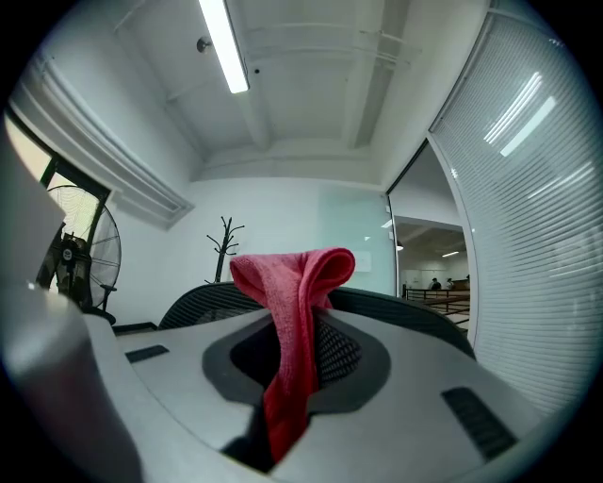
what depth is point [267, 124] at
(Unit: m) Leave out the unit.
1.83
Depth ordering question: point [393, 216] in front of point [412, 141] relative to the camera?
no
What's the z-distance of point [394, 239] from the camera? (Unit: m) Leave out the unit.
1.44
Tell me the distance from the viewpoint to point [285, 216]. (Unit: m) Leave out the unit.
1.63
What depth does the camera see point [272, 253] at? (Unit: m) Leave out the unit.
1.52
